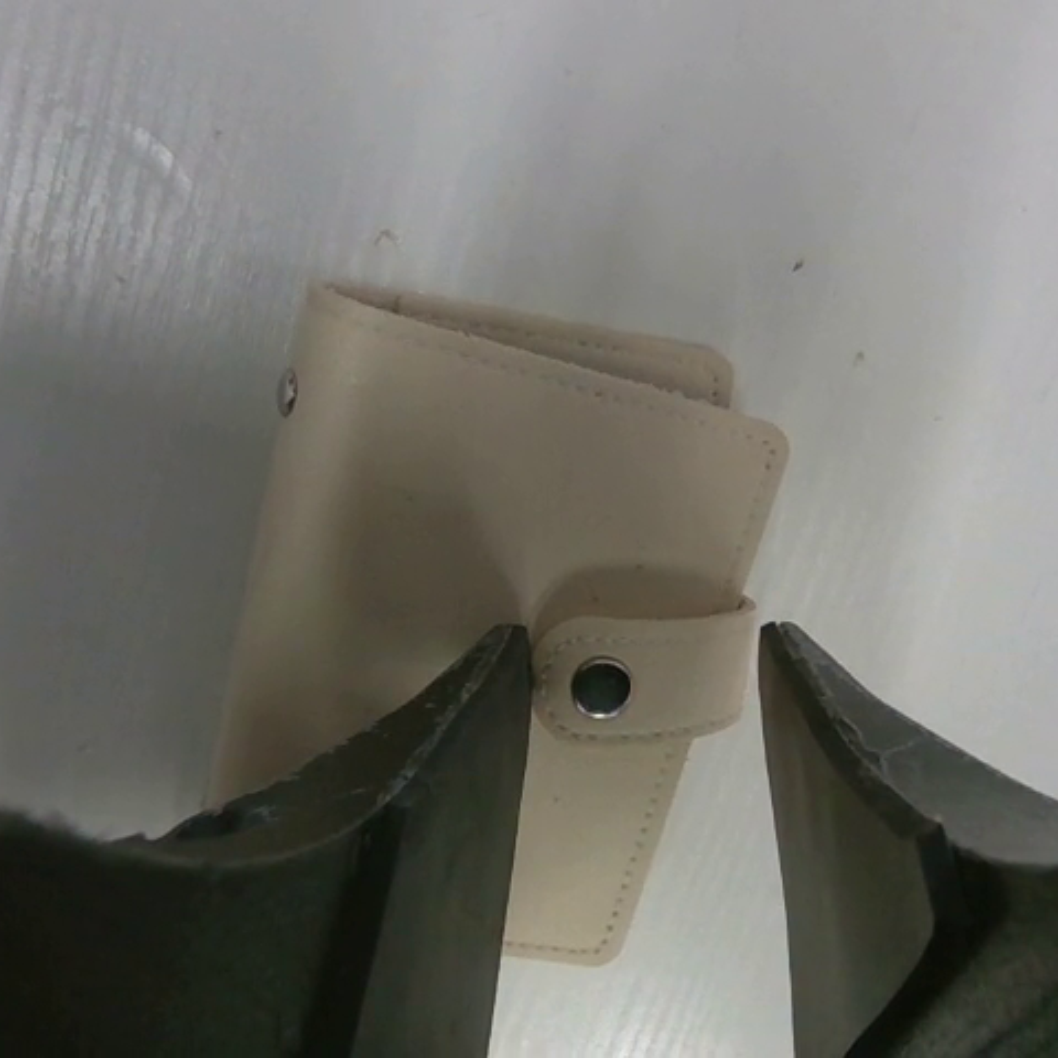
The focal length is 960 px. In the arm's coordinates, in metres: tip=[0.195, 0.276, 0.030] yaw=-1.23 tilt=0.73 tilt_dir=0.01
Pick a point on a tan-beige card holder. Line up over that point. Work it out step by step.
Tan-beige card holder: at (523, 479)
Spot straight below the gripper: (632, 628)
Gap right in the image ~ -0.017 m
Gap up in the image ~ 0.025 m
Image right, in the arm's axes = (cos(yaw), sin(yaw)) = (cos(-1.23), sin(-1.23)) = (0.334, -0.942)
Image up, in the arm's axes = (-sin(yaw), cos(yaw)) = (0.942, 0.334)
Move = gap right * image right + gap up * image up = -0.017 * (0.334, -0.942) + 0.025 * (0.942, 0.334) = (0.018, 0.024) m
New position = tip + move = (0.195, 0.276) + (0.018, 0.024) = (0.213, 0.300) m
Distance to move = sqrt(0.018**2 + 0.024**2) = 0.030 m
Lined up before moving (within 0.02 m)? 0.030 >= 0.02, so no
